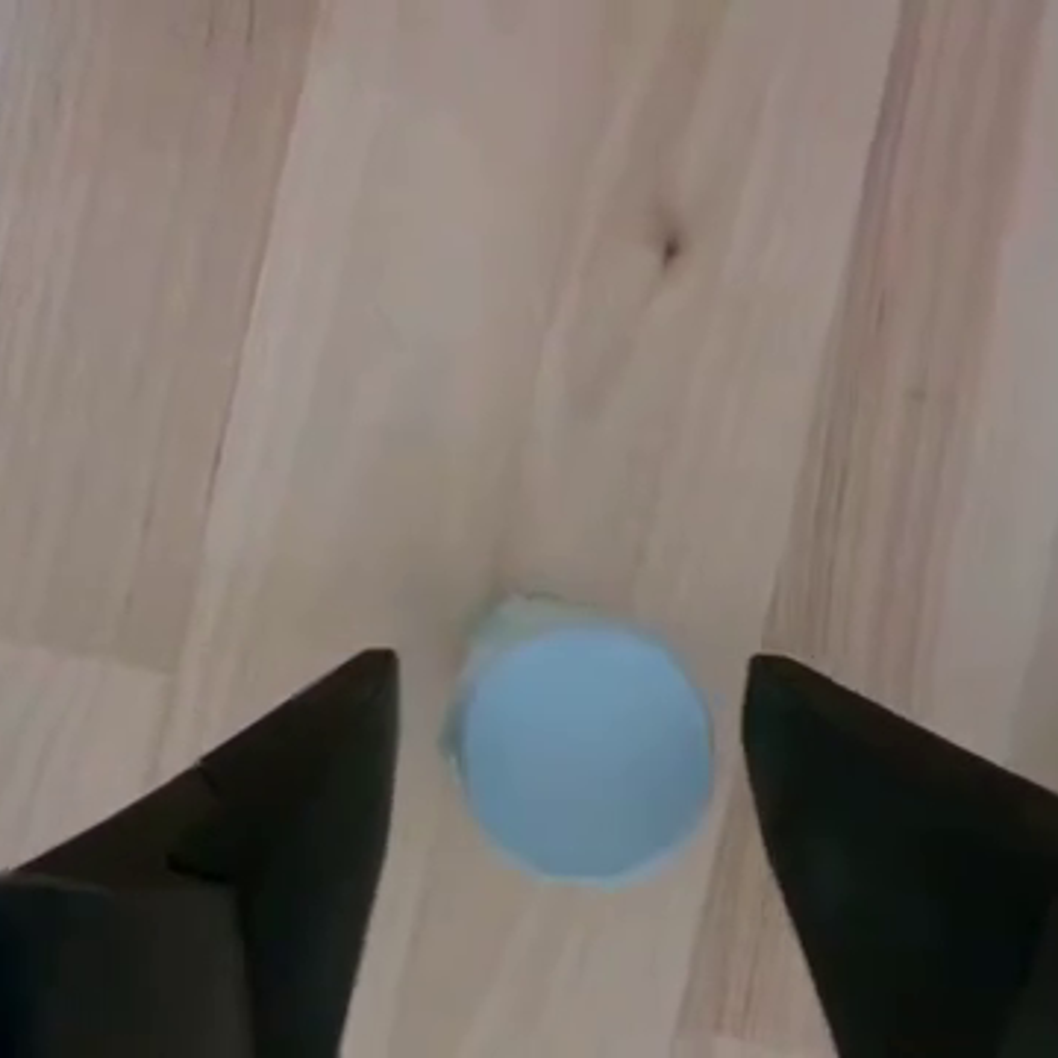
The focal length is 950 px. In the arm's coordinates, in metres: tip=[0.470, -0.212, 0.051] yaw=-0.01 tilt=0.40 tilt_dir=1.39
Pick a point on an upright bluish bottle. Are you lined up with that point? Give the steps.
Upright bluish bottle: at (574, 739)
Going straight down, the gripper lands at: (575, 704)
Offset right in the image ≈ -0.002 m
Offset up in the image ≈ -0.002 m
Image right, in the arm's axes = (cos(yaw), sin(yaw)) = (cos(-0.01), sin(-0.01)) = (1.000, -0.010)
Image up, in the arm's axes = (-sin(yaw), cos(yaw)) = (0.010, 1.000)
Move = offset right × image right + offset up × image up = -0.002 × (1.000, -0.010) + (-0.002) × (0.010, 1.000) = (-0.002, -0.002) m
Target = tip + move = (0.470, -0.212) + (-0.002, -0.002) = (0.468, -0.214) m
Length of the move = √((-0.002)² + (-0.002)²) = 0.003 m
Lined up (within 0.02 m)? 0.003 < 0.02, so yes
